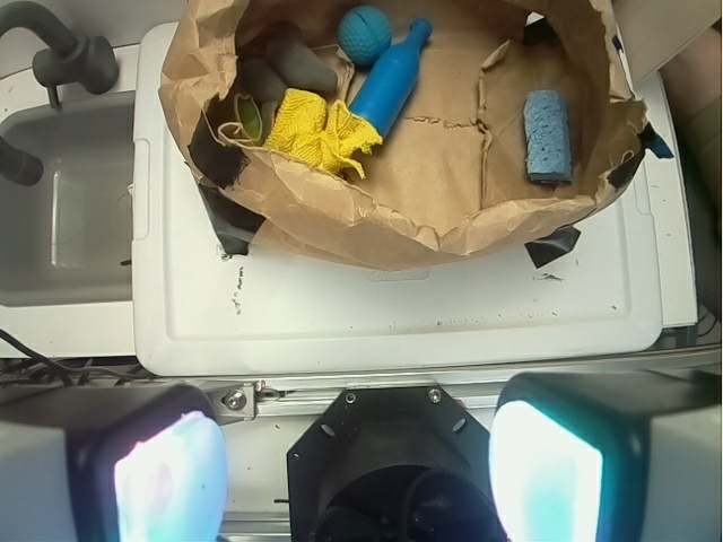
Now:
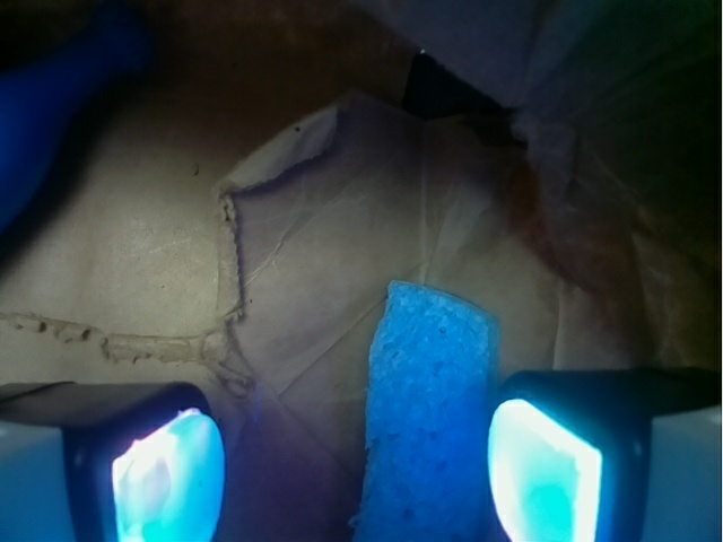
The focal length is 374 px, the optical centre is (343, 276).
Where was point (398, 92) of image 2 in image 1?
[520, 39]
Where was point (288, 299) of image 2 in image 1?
[497, 104]
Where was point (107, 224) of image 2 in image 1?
[438, 89]
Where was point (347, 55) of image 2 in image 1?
[501, 30]
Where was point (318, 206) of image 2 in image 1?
[502, 75]
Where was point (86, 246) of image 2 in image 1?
[433, 96]
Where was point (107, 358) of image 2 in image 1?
[445, 127]
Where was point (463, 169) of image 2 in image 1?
[546, 58]
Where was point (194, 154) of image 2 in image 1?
[459, 67]
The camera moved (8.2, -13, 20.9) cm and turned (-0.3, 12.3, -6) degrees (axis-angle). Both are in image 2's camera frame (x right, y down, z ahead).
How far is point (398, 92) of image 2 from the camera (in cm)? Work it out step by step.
Match in image 1: (520, 39)
Lens distortion: too large to triangulate
Estimated depth ≈ 9.9 cm
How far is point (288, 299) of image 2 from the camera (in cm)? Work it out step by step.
Match in image 1: (497, 104)
Lens distortion: small
Without the rotation = (497, 104) rotated by (0.3, -12.3, 6) degrees = (426, 125)
Parallax in y = 125 - 299 = -174 px
Pixels from centre = 125 - 276 = -151 px
Depth = (focal length × move down - pixels from centre × move ahead) / parallax = (374 × (-13) - (-151) × 20.9) / (-174) = (-4862 - (-3155.9)) / (-174) = -1706.1 / (-174) = 9.8 cm
